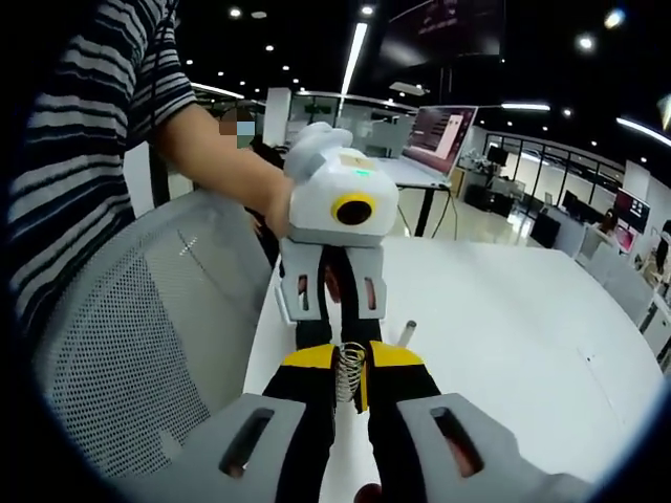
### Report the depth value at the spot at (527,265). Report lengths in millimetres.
About 519 millimetres from the camera.

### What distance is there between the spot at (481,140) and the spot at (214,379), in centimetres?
Roughly 653.8 centimetres.

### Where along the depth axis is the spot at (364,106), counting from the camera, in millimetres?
That's 4623 millimetres.

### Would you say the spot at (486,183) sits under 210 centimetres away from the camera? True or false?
False

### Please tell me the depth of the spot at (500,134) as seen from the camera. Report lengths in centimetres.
I'd say 419.3 centimetres.

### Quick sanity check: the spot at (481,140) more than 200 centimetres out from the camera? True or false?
True

